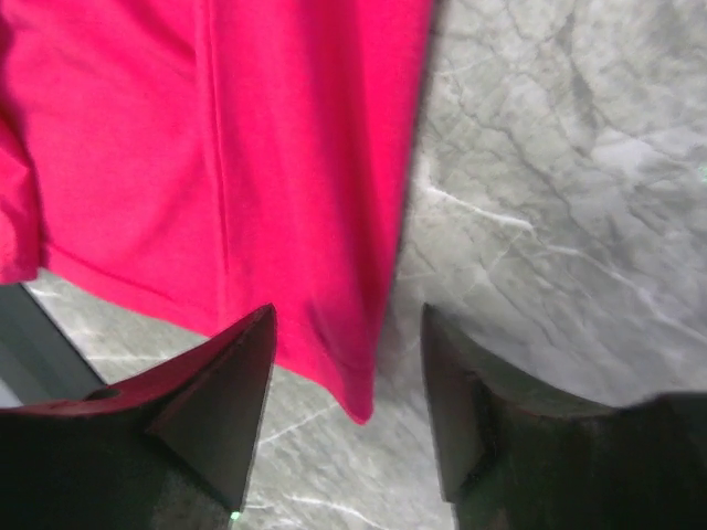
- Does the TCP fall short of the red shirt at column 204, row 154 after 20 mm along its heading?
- yes
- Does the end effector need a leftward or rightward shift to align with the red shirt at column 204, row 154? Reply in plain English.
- Aligning the TCP with the red shirt at column 204, row 154 requires a shift to the left.
